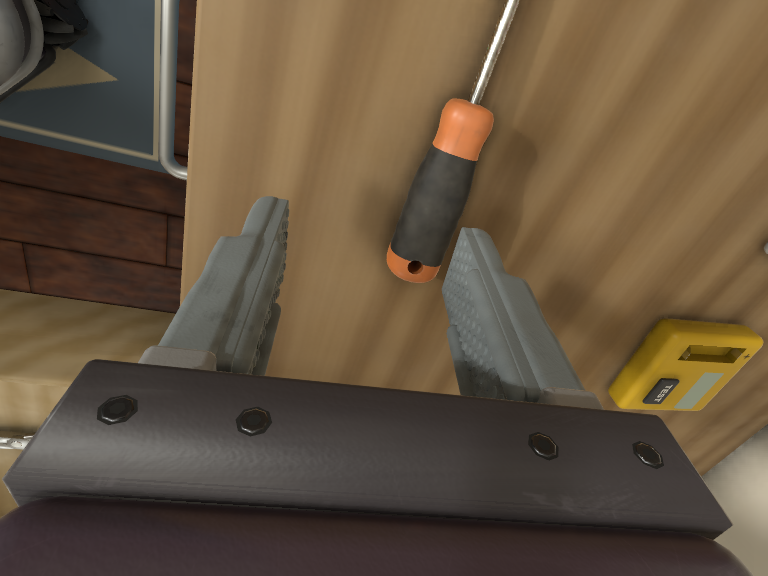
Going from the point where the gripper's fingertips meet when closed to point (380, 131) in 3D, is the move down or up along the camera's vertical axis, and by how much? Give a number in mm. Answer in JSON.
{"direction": "up", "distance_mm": 69}

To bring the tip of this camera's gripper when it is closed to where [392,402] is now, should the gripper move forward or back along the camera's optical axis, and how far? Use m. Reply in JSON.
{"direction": "back", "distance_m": 0.086}

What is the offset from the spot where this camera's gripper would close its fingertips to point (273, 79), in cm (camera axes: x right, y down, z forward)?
(-4.9, -8.6, 5.3)

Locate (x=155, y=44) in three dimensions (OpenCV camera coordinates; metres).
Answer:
(-0.479, -0.510, 0.895)

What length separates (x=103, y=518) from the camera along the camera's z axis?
1.81 inches

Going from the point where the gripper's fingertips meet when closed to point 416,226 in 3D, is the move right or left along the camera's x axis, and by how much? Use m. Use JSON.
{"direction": "right", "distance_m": 0.022}

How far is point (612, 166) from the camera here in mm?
257

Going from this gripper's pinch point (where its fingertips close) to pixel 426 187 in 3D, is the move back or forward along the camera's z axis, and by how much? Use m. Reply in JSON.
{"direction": "forward", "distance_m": 0.069}

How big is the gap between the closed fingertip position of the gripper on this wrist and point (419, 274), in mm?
96

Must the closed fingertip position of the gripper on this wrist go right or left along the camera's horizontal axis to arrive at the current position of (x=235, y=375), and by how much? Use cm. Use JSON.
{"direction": "left", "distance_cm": 1.8}

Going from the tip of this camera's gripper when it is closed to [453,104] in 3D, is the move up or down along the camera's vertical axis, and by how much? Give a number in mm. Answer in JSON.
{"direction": "up", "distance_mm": 75}

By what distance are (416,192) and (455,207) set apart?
0.022 meters

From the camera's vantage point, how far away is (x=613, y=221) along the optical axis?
0.281 metres

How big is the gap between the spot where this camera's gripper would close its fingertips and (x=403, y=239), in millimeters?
87

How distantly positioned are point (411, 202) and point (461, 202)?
2.7cm

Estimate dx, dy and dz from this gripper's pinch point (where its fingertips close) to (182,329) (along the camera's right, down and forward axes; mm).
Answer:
(-35, 22, -69)

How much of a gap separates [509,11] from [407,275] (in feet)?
0.446

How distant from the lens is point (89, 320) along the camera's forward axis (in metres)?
0.433

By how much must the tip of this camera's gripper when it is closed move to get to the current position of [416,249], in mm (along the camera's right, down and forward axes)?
(23, -7, 85)

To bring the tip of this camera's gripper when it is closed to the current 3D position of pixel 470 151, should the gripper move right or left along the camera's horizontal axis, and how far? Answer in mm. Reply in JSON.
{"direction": "right", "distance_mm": 48}
